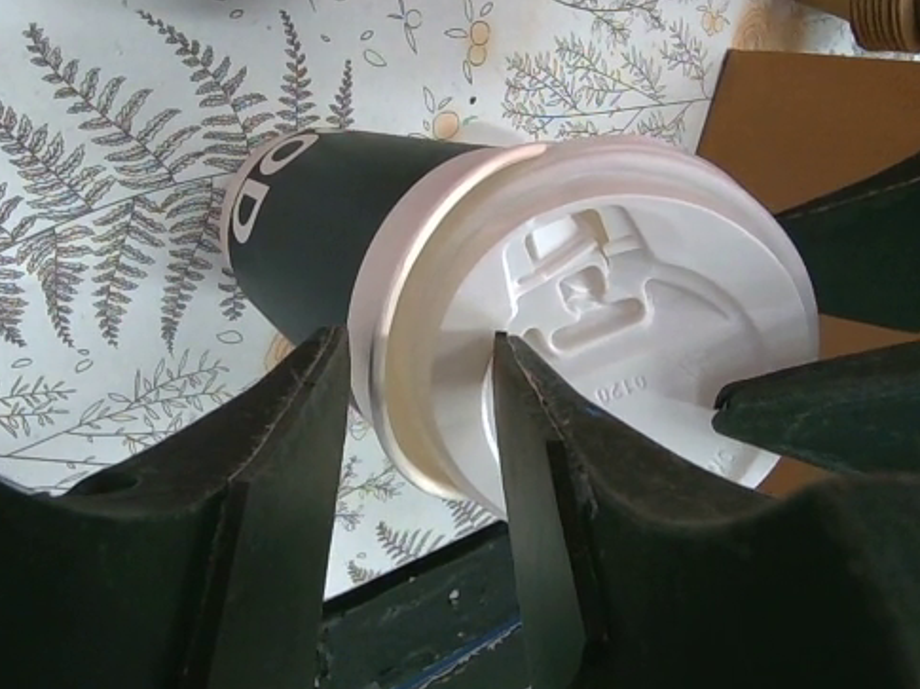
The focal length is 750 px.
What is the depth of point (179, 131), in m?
0.219
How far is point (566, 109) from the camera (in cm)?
31.9
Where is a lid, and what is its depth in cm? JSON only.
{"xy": [617, 251], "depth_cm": 14.7}
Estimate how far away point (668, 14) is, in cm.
34.4
